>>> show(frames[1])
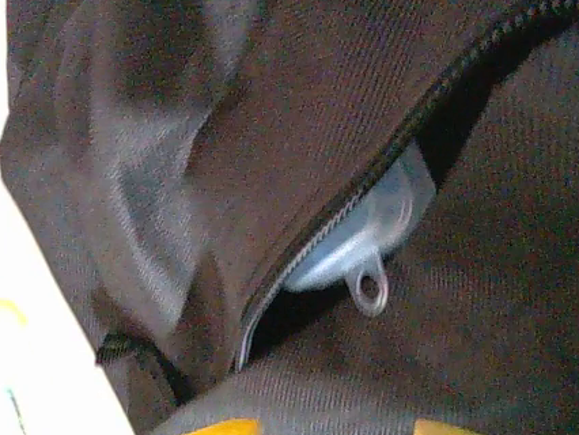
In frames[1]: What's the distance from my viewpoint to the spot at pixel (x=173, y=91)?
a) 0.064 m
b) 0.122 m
b)
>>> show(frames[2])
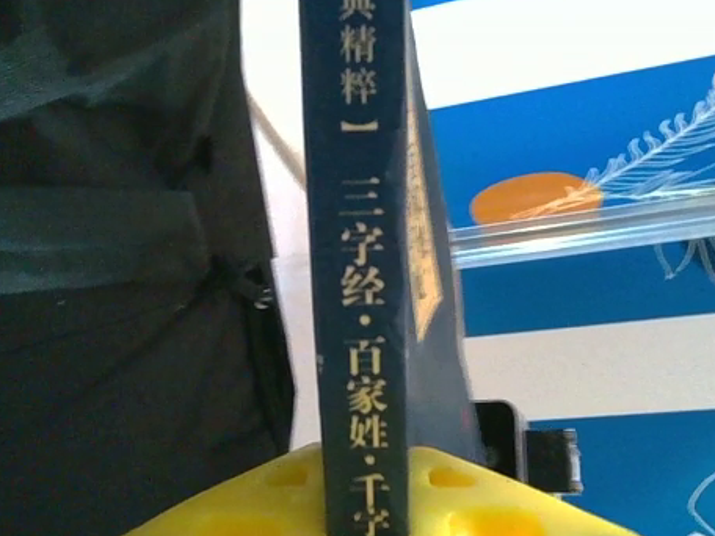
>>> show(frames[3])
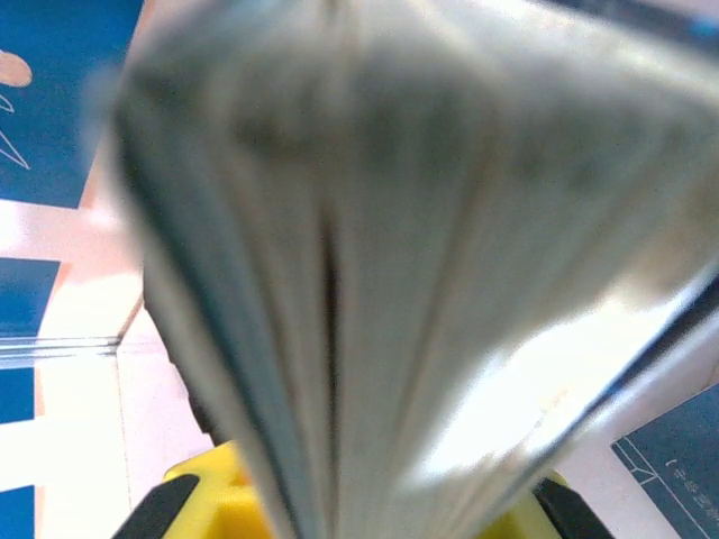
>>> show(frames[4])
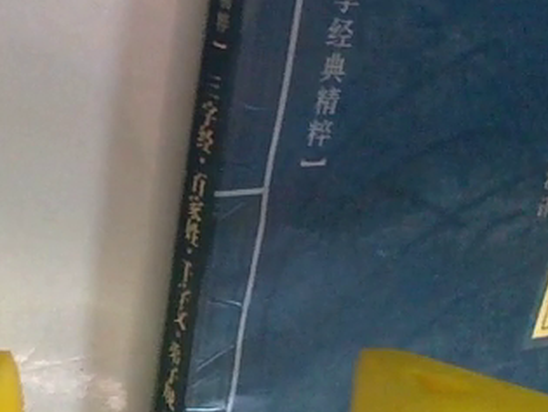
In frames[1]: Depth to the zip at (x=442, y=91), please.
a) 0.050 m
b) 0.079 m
b)
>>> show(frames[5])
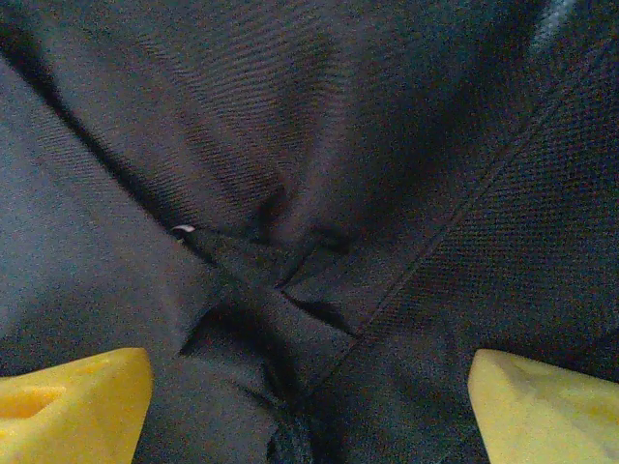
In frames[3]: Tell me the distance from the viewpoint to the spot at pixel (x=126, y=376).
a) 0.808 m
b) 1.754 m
a)
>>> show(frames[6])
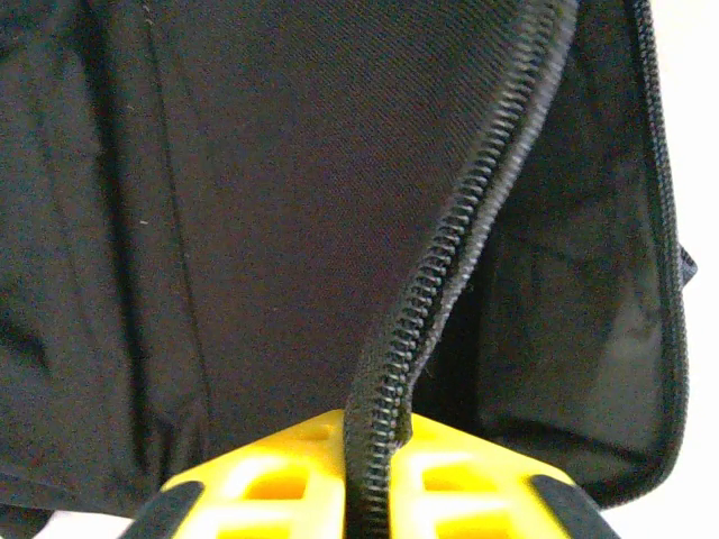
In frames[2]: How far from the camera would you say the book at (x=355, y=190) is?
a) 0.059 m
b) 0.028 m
a)
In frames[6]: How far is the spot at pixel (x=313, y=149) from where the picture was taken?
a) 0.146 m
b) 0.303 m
a)
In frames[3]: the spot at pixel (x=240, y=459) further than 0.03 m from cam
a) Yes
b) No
a)
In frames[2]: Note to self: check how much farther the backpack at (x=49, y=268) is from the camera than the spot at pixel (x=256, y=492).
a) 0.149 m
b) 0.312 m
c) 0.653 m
a)
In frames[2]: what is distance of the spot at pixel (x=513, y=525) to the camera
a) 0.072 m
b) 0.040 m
a)
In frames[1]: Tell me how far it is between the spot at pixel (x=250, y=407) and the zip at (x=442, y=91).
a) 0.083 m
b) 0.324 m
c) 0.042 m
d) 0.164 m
a)
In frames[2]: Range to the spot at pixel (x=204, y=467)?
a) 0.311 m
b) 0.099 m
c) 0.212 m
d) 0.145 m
a)
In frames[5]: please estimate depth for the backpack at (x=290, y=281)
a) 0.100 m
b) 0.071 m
a)
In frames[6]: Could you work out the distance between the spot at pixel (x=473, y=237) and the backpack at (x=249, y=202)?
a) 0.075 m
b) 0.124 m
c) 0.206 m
b)
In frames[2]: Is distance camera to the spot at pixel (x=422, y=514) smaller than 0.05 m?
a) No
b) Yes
a)
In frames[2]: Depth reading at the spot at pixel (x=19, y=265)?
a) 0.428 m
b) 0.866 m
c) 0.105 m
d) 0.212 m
d)
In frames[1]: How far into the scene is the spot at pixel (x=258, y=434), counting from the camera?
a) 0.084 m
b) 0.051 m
a)
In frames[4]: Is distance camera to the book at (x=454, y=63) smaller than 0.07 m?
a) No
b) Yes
a)
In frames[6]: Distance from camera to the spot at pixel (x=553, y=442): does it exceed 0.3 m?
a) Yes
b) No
b)
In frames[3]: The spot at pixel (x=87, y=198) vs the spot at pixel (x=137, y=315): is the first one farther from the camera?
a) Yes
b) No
b)
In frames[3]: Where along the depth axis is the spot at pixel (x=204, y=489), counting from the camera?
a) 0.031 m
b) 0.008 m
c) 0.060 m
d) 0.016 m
c)
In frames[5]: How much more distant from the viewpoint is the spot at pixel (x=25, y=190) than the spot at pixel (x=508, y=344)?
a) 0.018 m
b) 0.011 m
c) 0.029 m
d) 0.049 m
c)
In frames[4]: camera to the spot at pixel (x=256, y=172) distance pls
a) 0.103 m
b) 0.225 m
a)
